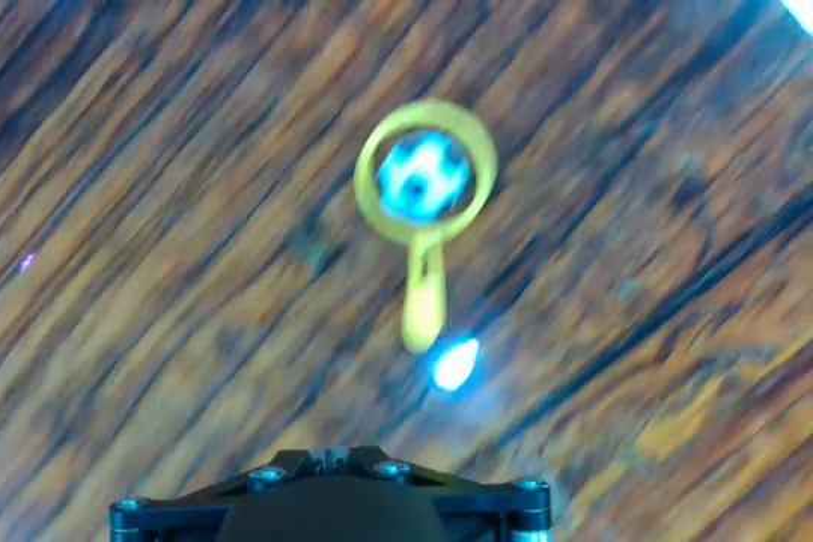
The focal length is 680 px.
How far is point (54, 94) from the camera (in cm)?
30.7
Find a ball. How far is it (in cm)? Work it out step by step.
Location: (426, 170)
Edges: (403, 217), (444, 135)
Apparent size = √((444 - 403)² + (217 - 135)²) = 92 px
True size ≈ 4.1 cm
Distance = focal length × true size / apparent size = 680 × 4.1 / 92 = 30.3 cm
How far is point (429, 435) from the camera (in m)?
0.332
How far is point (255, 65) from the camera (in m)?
0.301
